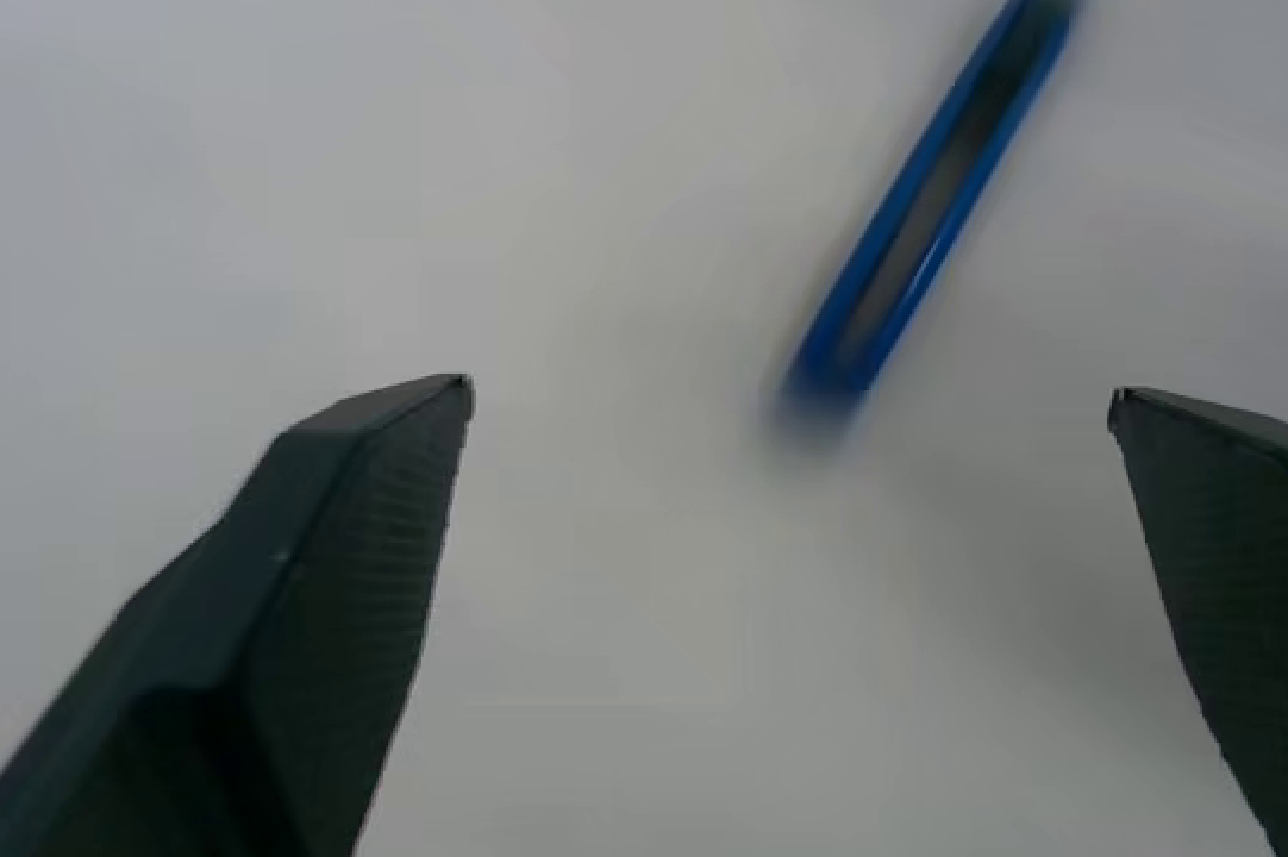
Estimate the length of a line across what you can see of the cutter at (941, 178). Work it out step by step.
True size ≈ 1.8 cm
Edges: (906, 158), (978, 200)
Apparent size = √((978 − 906)² + (200 − 158)²) = 83 px
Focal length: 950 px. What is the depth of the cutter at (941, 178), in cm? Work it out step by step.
Distance = focal length × true size / apparent size = 950 × 1.8 / 83 = 20.6 cm
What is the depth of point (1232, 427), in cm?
8.1
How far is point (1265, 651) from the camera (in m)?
0.07
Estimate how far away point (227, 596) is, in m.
0.06
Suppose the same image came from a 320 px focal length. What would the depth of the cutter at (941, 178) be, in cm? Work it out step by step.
Distance = focal length × true size / apparent size = 320 × 1.8 / 83 = 6.9 cm
